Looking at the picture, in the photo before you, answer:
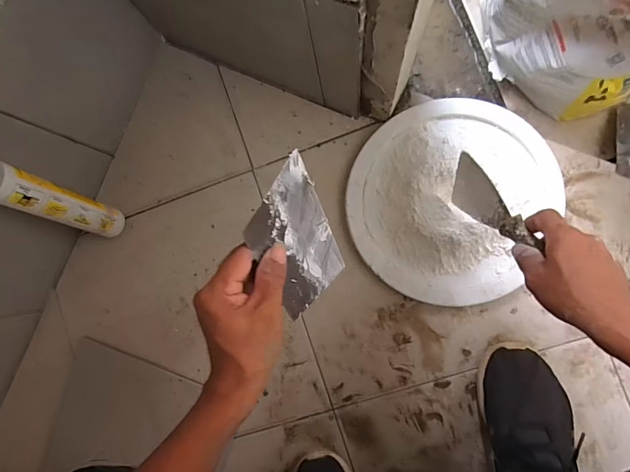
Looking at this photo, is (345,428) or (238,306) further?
(345,428)

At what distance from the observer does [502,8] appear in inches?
21.44

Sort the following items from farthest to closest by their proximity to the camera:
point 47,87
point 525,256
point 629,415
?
point 629,415
point 47,87
point 525,256

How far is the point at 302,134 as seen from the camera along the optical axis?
63.6 cm

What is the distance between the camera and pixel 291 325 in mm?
627

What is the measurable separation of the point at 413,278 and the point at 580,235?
0.246m

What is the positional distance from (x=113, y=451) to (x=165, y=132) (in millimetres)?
556

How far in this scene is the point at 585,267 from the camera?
366 mm

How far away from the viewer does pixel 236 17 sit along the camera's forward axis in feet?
1.598

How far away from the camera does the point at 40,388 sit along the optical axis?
0.683 metres

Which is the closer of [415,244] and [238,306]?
[238,306]

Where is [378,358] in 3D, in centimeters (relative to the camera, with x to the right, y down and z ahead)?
(9.8, 19.1, 61.8)

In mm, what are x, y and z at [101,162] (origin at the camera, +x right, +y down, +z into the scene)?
(-368, -126, 654)

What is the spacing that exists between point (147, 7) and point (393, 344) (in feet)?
2.107

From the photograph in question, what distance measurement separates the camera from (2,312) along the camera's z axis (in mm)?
637

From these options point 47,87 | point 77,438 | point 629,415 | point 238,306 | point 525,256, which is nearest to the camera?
point 238,306

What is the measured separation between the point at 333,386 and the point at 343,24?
0.506 meters

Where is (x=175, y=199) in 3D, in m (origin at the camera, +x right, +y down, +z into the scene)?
(-0.245, -0.064, 0.670)

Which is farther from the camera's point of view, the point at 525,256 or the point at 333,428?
the point at 333,428

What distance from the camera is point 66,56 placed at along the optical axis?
20.52 inches

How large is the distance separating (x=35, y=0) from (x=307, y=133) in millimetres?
388

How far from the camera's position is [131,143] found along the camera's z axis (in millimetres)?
674

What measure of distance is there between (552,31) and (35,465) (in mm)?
1061
